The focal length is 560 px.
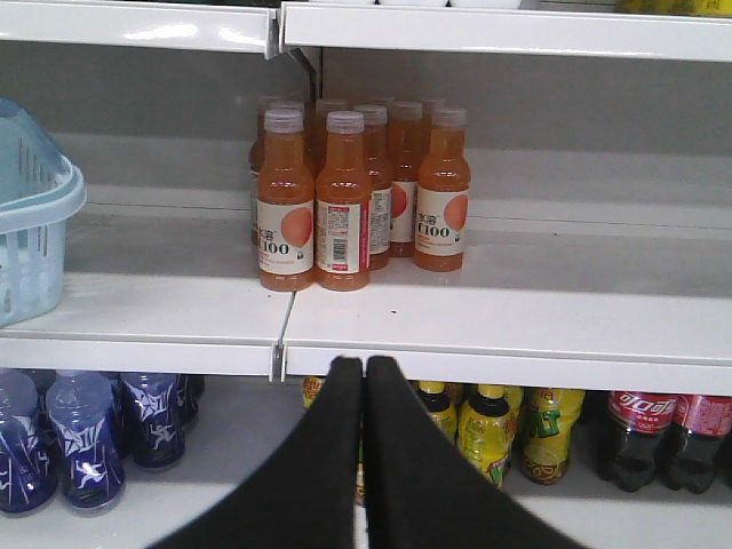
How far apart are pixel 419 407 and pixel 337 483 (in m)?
0.027

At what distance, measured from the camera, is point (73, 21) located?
0.430 metres

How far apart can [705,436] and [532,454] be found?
0.219m

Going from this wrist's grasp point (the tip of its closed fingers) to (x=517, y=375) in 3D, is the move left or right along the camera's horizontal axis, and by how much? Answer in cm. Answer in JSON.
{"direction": "right", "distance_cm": 14.9}

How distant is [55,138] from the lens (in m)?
0.821

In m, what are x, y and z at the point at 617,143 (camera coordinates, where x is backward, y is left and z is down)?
(-0.809, -0.360, -0.161)

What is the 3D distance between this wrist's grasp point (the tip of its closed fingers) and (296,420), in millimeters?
818

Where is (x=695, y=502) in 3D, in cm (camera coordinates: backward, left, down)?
(-76.5, -44.7, 33.1)

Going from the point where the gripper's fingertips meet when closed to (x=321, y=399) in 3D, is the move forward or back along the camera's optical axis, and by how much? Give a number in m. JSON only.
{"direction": "back", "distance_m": 0.024}

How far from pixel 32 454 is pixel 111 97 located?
1.572 ft

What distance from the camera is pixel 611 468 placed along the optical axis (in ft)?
2.562

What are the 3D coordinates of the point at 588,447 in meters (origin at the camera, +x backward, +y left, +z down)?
(-0.846, -0.334, 0.284)

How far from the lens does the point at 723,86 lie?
77.2cm

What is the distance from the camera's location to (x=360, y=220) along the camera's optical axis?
0.623 meters

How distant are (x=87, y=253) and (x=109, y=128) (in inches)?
7.96

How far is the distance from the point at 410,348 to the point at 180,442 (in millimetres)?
429

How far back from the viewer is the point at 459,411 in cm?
69.1

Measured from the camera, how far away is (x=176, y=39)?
43.3cm

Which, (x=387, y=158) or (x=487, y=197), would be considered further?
(x=487, y=197)

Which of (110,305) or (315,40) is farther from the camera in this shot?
(110,305)

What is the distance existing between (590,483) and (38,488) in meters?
0.723

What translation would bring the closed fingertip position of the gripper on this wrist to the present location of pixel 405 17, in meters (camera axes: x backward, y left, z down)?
(-0.304, -0.031, -0.209)

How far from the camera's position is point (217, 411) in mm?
906

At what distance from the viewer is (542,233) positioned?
2.798ft

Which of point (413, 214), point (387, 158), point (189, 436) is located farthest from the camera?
point (189, 436)

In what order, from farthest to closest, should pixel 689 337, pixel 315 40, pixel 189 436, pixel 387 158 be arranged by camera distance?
pixel 189 436, pixel 387 158, pixel 689 337, pixel 315 40

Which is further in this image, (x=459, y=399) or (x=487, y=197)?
(x=487, y=197)
